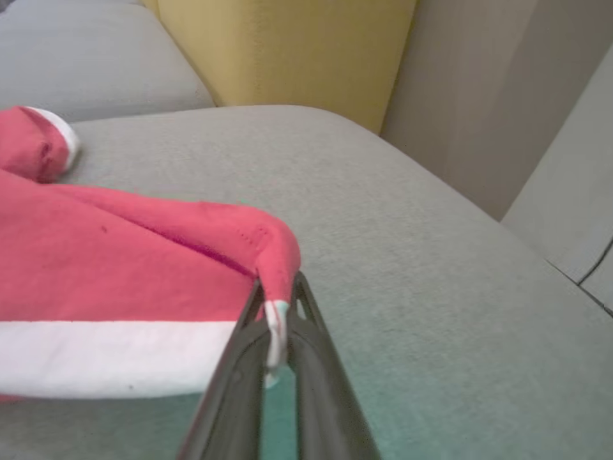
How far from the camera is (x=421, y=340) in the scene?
0.559ft

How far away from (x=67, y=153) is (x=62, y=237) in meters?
0.145

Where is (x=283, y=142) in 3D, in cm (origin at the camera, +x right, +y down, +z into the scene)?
(-2.4, -8.7, 32.5)

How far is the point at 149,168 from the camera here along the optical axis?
0.247m

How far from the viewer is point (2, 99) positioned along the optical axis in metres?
0.413

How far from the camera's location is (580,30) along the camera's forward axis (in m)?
0.498

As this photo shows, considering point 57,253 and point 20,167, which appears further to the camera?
point 20,167

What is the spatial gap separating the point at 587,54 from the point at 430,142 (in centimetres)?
25.9

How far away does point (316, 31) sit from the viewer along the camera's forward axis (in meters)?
0.505

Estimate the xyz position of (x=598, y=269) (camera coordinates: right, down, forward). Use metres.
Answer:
(0.553, 0.075, 0.623)

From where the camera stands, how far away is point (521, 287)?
0.709 feet

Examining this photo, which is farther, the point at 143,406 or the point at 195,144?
the point at 195,144

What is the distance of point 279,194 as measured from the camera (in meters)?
0.247

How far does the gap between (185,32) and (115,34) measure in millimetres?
164

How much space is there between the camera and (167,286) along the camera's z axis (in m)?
0.121

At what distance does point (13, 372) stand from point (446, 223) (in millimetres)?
273

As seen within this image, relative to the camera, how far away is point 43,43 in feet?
1.922

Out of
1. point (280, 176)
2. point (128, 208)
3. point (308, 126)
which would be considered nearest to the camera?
point (128, 208)

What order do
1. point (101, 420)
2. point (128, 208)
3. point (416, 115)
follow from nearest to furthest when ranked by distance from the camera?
point (101, 420) < point (128, 208) < point (416, 115)

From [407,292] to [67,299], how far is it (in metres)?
0.175

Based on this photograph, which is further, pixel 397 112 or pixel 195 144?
pixel 397 112

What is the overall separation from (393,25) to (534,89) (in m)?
0.246

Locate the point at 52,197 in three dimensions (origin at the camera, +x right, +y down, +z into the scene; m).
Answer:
(-0.114, -0.015, 0.131)
